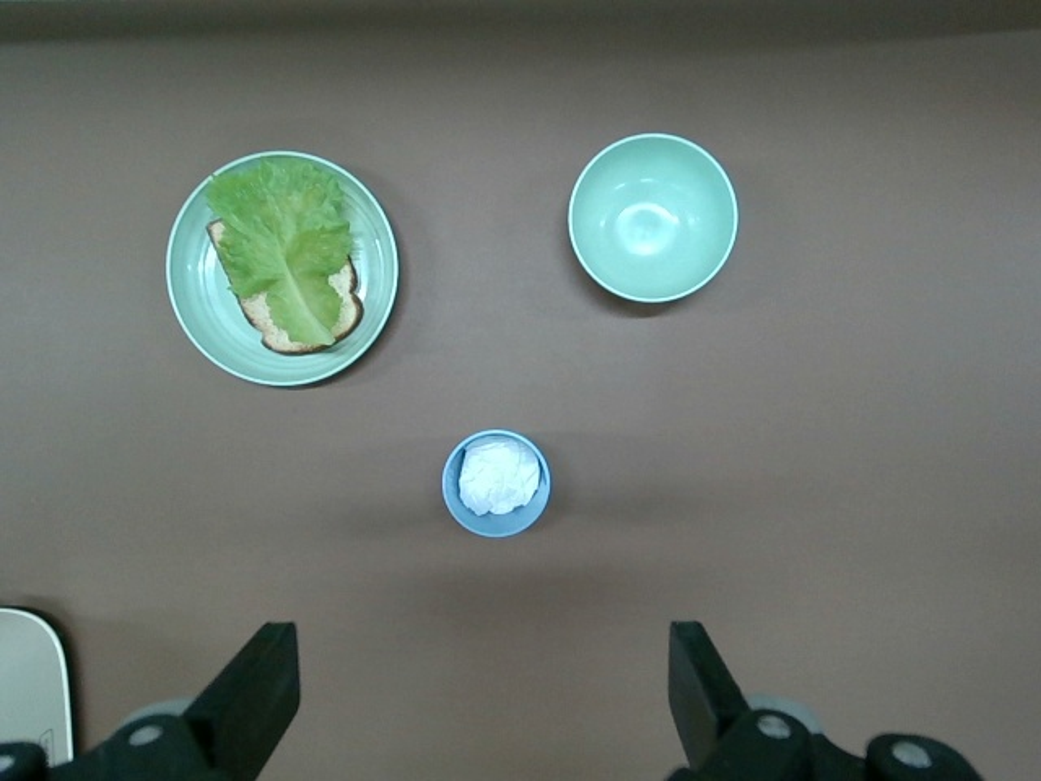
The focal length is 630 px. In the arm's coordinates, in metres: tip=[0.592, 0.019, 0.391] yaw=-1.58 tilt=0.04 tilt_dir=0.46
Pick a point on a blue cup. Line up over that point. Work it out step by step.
Blue cup: pixel (508, 524)
Where the gripper would land: (521, 448)
Offset right in the picture: about -0.012 m
Offset up in the picture: about -0.061 m
Picture right, in the arm's axes = (cos(yaw), sin(yaw)) = (cos(-1.58), sin(-1.58)) = (-0.009, -1.000)
Picture up, in the arm's axes = (-sin(yaw), cos(yaw)) = (1.000, -0.009)
Move = offset right * picture right + offset up * picture up = -0.012 * (-0.009, -1.000) + (-0.061) * (1.000, -0.009) = (-0.061, 0.013) m
Goal = tip + move = (0.592, 0.019) + (-0.061, 0.013) = (0.531, 0.032) m
Length of the move = sqrt((-0.061)^2 + 0.013^2) = 0.062 m
Lined up already (within 0.02 m)? 0.062 >= 0.02, so no
